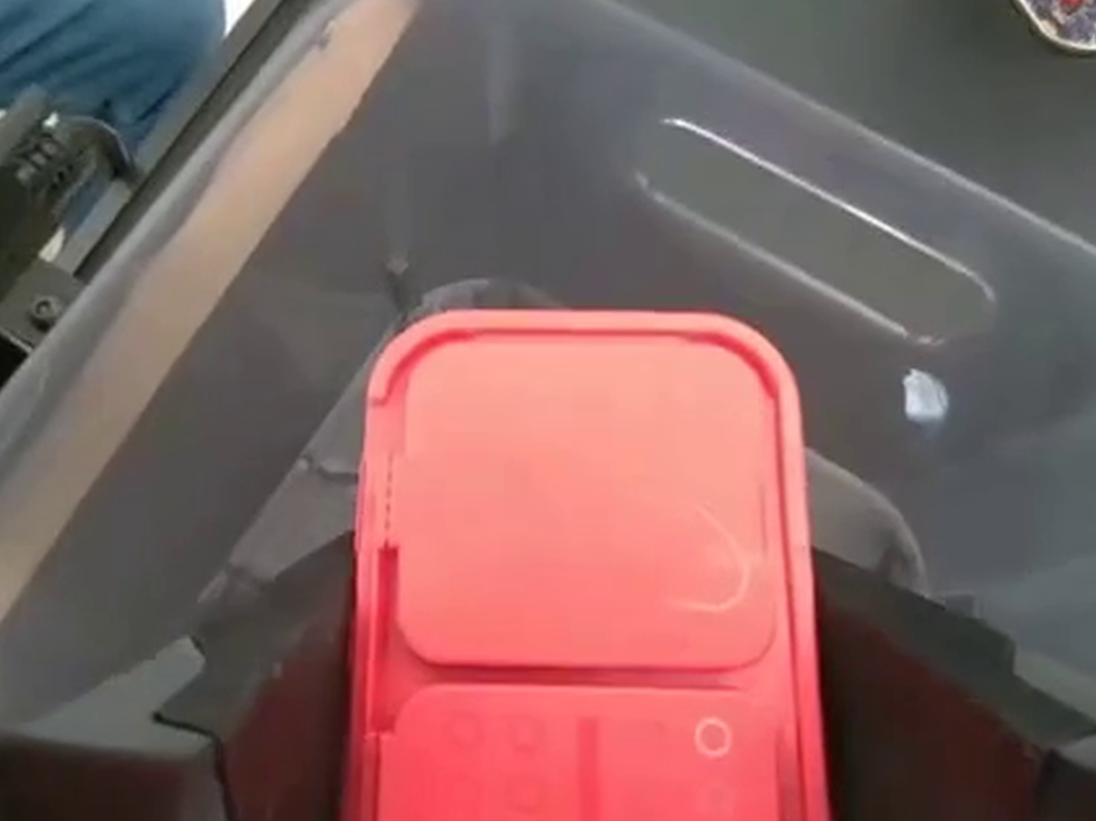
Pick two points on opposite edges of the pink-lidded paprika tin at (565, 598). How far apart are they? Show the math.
True size ≈ 4.7 cm
Edge pixels: (357, 598), (814, 598)
Apparent size = 814 - 357 = 457 px
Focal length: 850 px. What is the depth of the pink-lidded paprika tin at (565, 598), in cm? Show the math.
Distance = focal length * true size / apparent size = 850 * 4.7 / 457 = 8.7 cm
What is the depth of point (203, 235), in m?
0.191
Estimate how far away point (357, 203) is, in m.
0.193
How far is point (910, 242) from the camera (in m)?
0.190
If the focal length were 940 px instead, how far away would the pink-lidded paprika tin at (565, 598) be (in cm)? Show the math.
Distance = focal length * true size / apparent size = 940 * 4.7 / 457 = 9.7 cm
